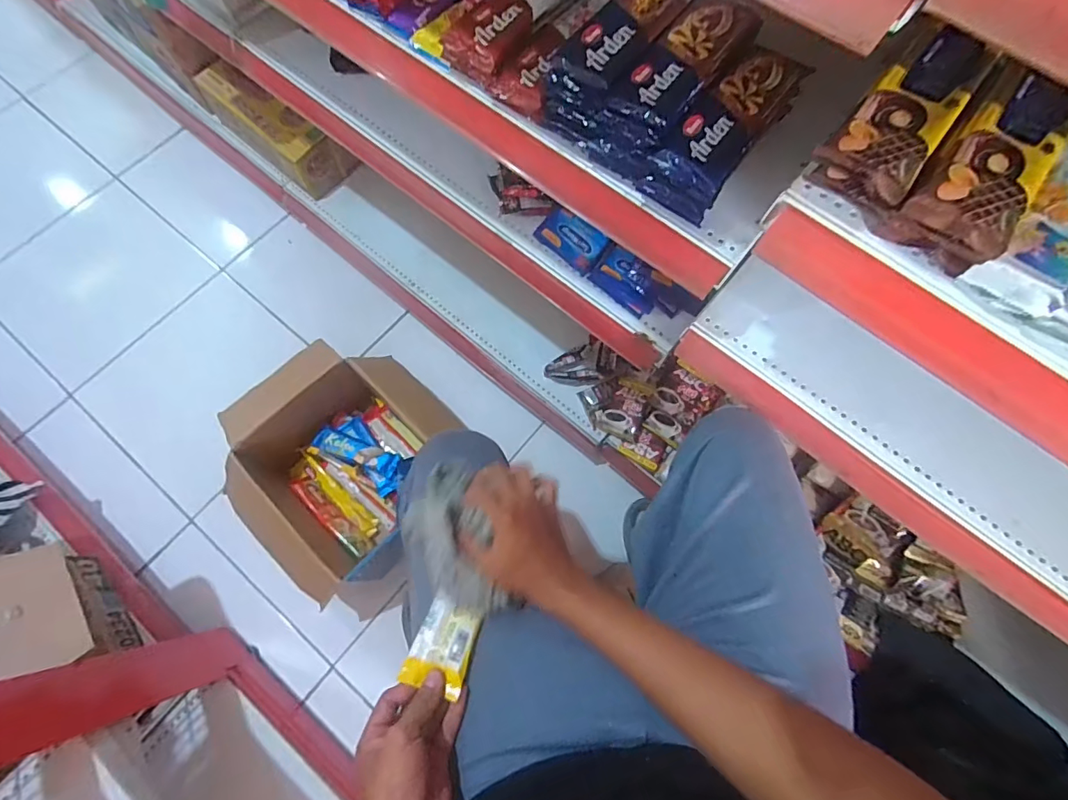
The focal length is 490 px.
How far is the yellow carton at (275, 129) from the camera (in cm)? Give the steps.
Edge pixels: (201, 69), (340, 183)
Actual span ≈ 38.1 cm
Span in pixels = √((340 - 201)² + (183 - 69)²) = 180 px
Distance = focal length · actual span / span in pixels = 490 · 38.1 / 180 = 103.7 cm
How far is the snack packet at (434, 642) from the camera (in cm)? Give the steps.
Edge pixels: (447, 597), (414, 688)
Actual span ≈ 8.5 cm
Span in pixels = √((447 - 414)² + (688 - 597)²) = 97 px
Distance = focal length · actual span / span in pixels = 490 · 8.5 / 97 = 42.9 cm
